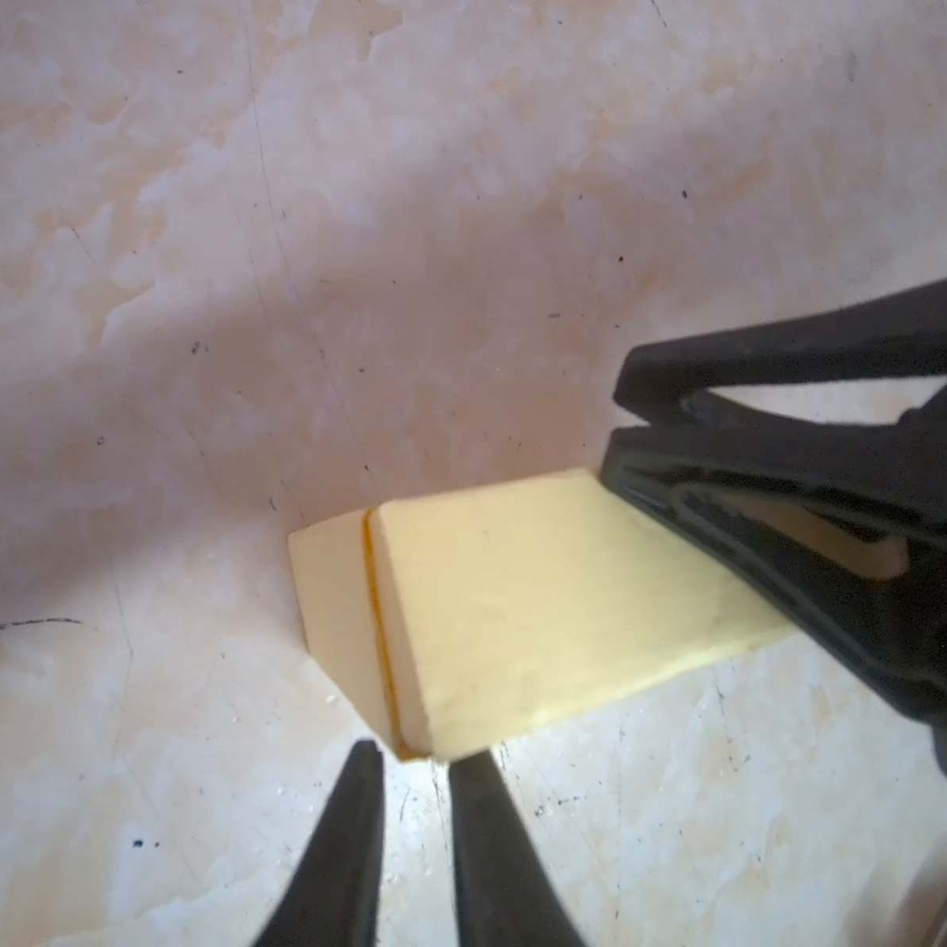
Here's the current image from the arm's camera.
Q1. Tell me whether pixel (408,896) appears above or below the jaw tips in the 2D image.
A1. Below.

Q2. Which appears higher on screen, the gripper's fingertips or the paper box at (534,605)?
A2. The paper box at (534,605).

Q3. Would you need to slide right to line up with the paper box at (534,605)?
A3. Yep.

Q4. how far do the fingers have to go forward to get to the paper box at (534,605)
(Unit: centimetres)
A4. 1.4

